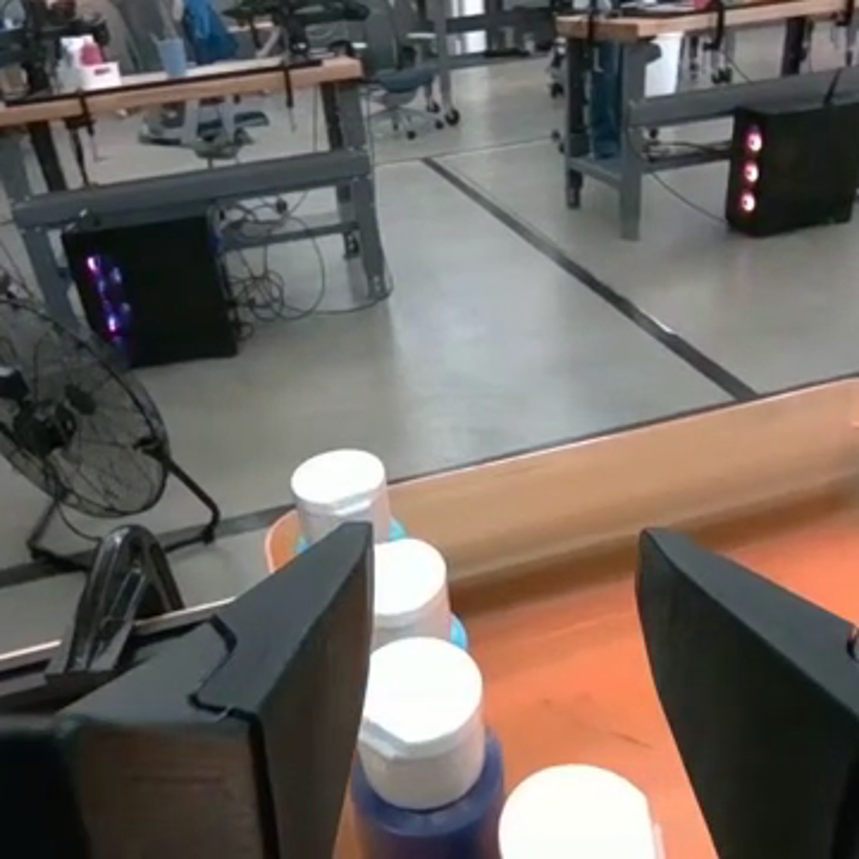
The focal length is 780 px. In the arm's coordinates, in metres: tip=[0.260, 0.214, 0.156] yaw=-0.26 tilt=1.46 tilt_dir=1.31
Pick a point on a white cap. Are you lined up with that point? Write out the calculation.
White cap: at (576, 819)
Spot straight below the gripper: (494, 805)
Error right in the picture ≈ 0.013 m
Error up in the picture ≈ -0.003 m
Picture right, in the arm's axes = (cos(yaw), sin(yaw)) = (cos(-0.26), sin(-0.26)) = (0.966, -0.257)
Picture up, in the arm's axes = (-sin(yaw), cos(yaw)) = (0.257, 0.966)
Move = error right · picture right + error up · picture up = 0.013 · (0.966, -0.257) + (-0.003) · (0.257, 0.966) = (0.012, -0.006) m
New position = tip + move = (0.260, 0.214) + (0.012, -0.006) = (0.272, 0.208) m
Distance to move = √(0.012² + (-0.006)²) = 0.013 m
Lined up (within 0.02 m)? 0.013 < 0.02, so yes
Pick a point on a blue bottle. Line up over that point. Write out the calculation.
Blue bottle: at (423, 762)
Spot straight below the gripper: (494, 805)
Error right in the picture ≈ -0.012 m
Error up in the picture ≈ 0.015 m
Picture right, in the arm's axes = (cos(yaw), sin(yaw)) = (cos(-0.26), sin(-0.26)) = (0.966, -0.257)
Picture up, in the arm's axes = (-sin(yaw), cos(yaw)) = (0.257, 0.966)
Move = error right · picture right + error up · picture up = -0.012 · (0.966, -0.257) + 0.015 · (0.257, 0.966) = (-0.008, 0.018) m
New position = tip + move = (0.260, 0.214) + (-0.008, 0.018) = (0.252, 0.232) m
Distance to move = √((-0.008)² + 0.018²) = 0.01970 m
Already lined up (within 0.02 m)? 0.01970 < 0.02, so yes
